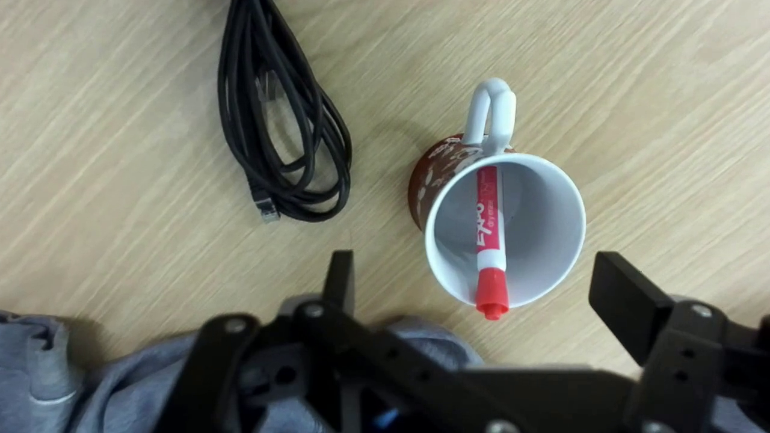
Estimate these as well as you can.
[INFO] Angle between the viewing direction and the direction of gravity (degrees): 19
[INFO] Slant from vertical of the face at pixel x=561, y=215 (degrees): 5
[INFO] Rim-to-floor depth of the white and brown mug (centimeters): 9
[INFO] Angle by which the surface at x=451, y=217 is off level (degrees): 5
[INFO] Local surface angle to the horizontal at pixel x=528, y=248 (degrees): 87
